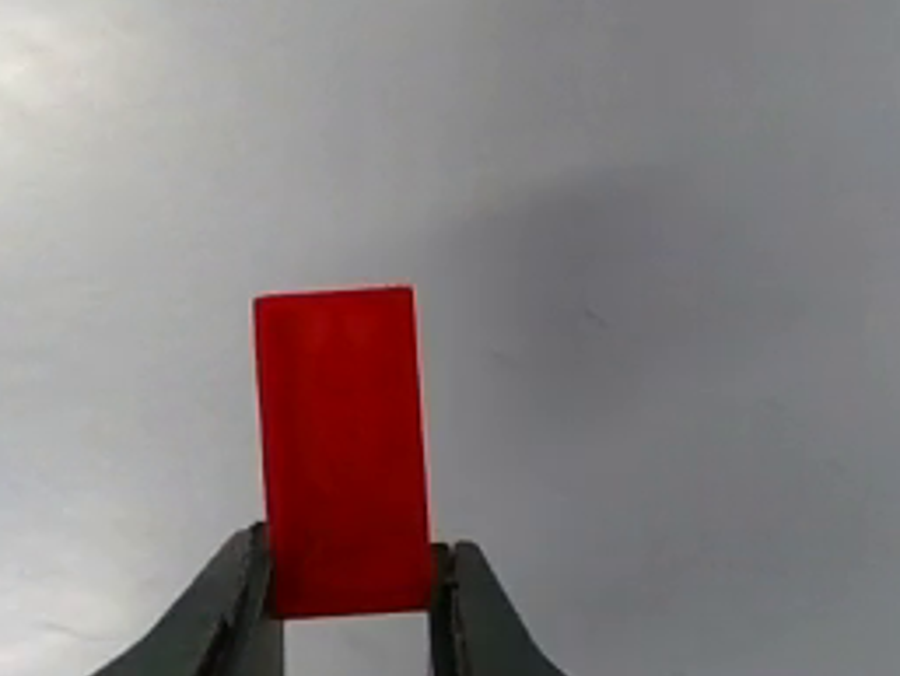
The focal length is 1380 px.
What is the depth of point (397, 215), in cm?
21.0
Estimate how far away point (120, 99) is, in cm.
20.3
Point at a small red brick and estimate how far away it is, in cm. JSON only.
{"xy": [344, 443], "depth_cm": 13.4}
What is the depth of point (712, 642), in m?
0.23
